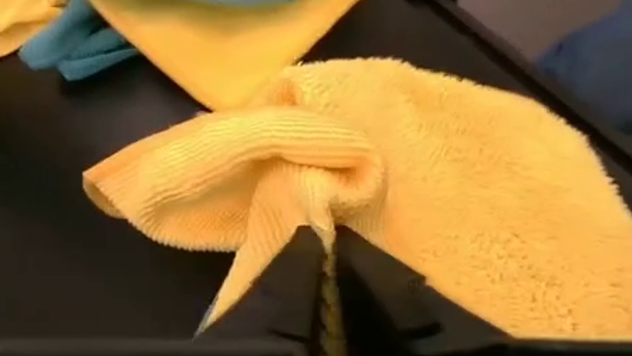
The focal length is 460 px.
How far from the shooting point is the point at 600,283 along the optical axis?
12.9cm

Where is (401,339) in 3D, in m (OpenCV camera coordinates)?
(0.011, 0.022, 0.062)

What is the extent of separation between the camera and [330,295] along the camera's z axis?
0.301 ft

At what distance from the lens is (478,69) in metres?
0.212

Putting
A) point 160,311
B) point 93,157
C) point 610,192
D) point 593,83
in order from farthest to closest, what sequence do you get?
point 593,83 → point 93,157 → point 160,311 → point 610,192

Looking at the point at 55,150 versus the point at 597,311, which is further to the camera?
the point at 55,150

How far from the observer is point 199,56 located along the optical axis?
22.8cm

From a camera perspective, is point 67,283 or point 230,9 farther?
point 230,9

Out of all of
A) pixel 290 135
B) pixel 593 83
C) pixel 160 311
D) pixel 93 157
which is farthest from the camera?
pixel 593 83

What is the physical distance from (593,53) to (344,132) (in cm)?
57.5

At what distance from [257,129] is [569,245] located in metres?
0.095

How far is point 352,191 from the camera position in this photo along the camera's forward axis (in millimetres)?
109

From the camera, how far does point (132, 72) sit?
0.829ft

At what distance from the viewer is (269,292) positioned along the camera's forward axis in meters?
0.071

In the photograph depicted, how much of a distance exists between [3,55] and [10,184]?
10.4cm

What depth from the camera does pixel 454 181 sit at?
0.471 feet

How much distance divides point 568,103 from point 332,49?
0.110m

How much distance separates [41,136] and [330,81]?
18.0 centimetres

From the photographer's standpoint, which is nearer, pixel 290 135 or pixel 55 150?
pixel 290 135

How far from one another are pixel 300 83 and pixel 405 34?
0.105m

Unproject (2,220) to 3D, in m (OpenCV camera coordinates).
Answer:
(-0.158, 0.022, 0.216)

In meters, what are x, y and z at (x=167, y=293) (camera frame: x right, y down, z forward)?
(-0.061, 0.047, 0.183)

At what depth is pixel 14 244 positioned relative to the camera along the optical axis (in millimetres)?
208
